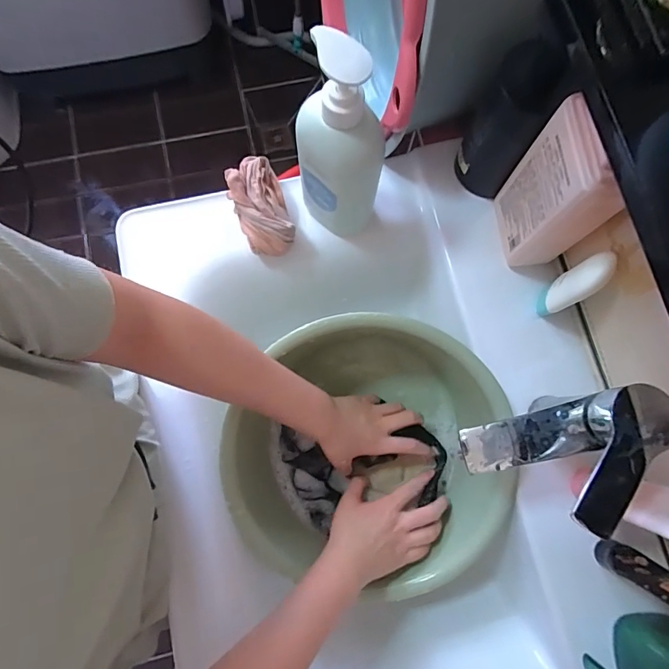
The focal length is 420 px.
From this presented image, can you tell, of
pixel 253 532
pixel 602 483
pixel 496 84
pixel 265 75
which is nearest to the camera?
pixel 602 483

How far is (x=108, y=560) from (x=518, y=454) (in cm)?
31.3

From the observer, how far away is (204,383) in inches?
14.22

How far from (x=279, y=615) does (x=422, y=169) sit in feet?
1.637

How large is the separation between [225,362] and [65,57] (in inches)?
62.53

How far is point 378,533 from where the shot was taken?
0.435 meters

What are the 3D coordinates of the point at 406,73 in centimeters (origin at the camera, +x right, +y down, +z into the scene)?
(6.6, -24.1, 39.1)

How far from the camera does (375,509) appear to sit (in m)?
0.454

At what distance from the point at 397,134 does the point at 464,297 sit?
20.7cm

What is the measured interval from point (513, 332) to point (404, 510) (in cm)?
24.3

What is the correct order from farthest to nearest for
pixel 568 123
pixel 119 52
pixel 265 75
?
pixel 265 75
pixel 119 52
pixel 568 123

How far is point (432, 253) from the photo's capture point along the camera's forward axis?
52.4 cm

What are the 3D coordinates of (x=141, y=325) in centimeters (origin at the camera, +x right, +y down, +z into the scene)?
(-13.9, -0.7, 30.5)

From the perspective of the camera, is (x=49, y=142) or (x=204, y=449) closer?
(x=204, y=449)

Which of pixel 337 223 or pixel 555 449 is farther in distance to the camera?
pixel 337 223

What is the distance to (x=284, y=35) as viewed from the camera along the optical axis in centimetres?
154.6

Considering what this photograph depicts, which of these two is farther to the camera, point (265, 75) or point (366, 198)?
point (265, 75)

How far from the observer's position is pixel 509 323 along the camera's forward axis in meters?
0.505

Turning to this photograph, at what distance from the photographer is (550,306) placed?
439mm

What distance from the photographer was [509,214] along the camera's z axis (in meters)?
0.458

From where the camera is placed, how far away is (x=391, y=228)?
0.515 m

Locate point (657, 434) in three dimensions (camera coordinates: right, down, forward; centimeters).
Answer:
(23.2, 7.2, 30.4)

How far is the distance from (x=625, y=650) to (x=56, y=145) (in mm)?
1953
